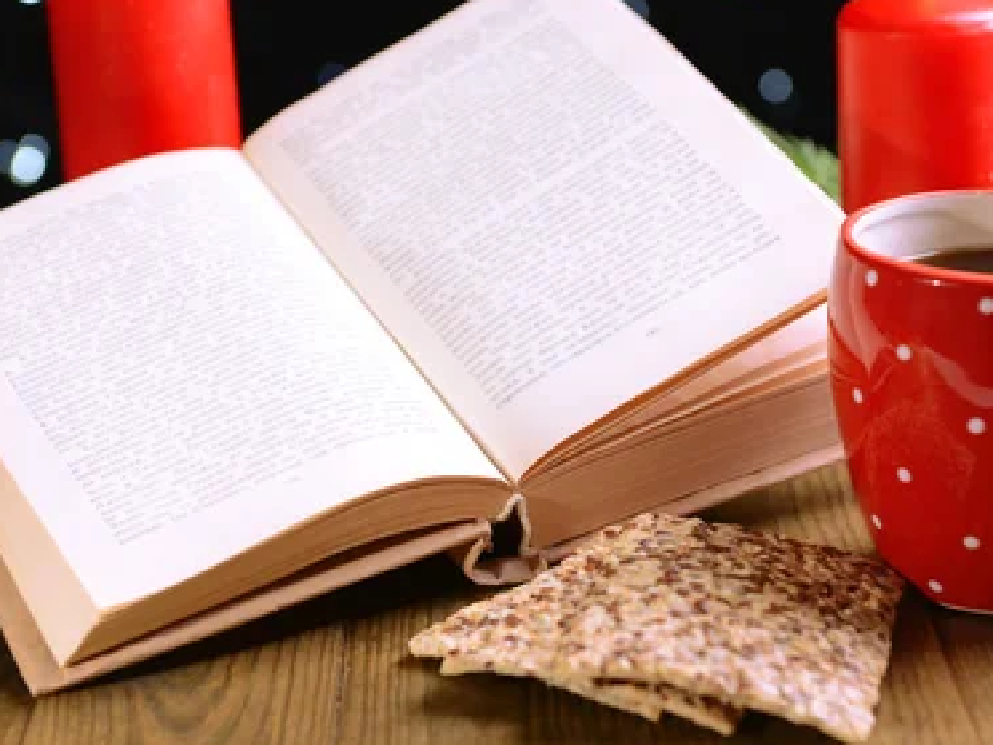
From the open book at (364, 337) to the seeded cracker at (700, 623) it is 13 cm.
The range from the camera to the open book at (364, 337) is 76 cm.
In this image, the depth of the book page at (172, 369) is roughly 74 cm.
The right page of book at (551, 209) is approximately 12 cm in width.
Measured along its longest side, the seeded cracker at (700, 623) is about 10 cm.
